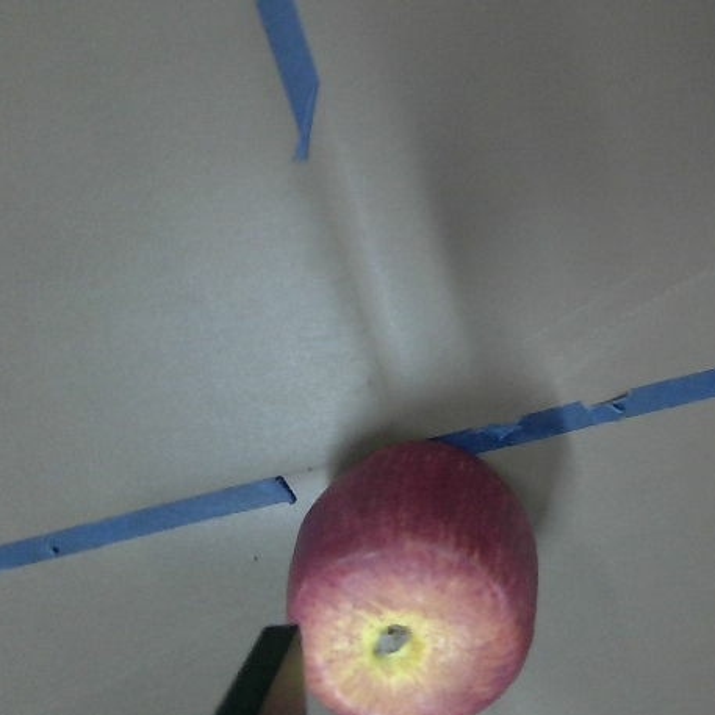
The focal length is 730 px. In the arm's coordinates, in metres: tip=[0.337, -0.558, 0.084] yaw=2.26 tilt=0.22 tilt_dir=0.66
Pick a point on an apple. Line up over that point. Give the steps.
Apple: at (412, 574)
Where the gripper would land: (511, 545)
Offset right in the image ≈ -0.026 m
Offset up in the image ≈ 0.001 m
Image right, in the arm's axes = (cos(yaw), sin(yaw)) = (cos(2.26), sin(2.26)) = (-0.636, 0.772)
Image up, in the arm's axes = (-sin(yaw), cos(yaw)) = (-0.772, -0.636)
Move = offset right × image right + offset up × image up = -0.026 × (-0.636, 0.772) + 0.001 × (-0.772, -0.636) = (0.016, -0.021) m
New position = tip + move = (0.337, -0.558) + (0.016, -0.021) = (0.353, -0.579) m
Distance to move = √(0.016² + (-0.021)²) = 0.026 m
Already lined up (within 0.02 m)? 0.026 ≥ 0.02, so no
